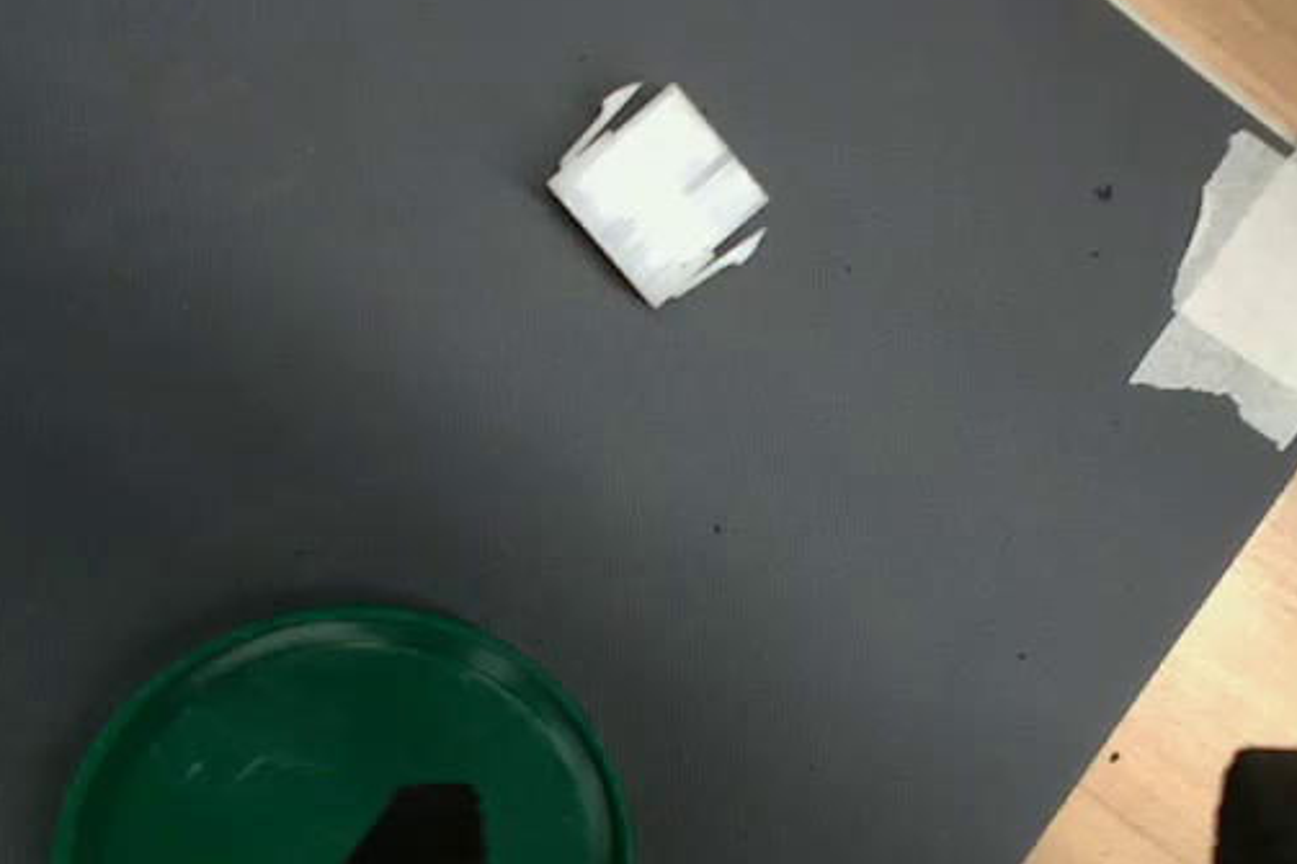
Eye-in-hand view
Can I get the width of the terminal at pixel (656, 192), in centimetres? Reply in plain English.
To fit around the terminal at pixel (656, 192), the fingers should spread 3.0 centimetres.

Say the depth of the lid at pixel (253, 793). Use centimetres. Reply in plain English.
Relative to the camera, the lid at pixel (253, 793) sits at a depth of 24.8 centimetres.

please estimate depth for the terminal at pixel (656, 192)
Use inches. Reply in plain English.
In this image, the depth of the terminal at pixel (656, 192) is roughly 9.5 inches.

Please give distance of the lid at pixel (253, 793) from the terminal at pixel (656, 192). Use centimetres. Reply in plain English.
From the lid at pixel (253, 793) to the terminal at pixel (656, 192) it is 11.3 centimetres.

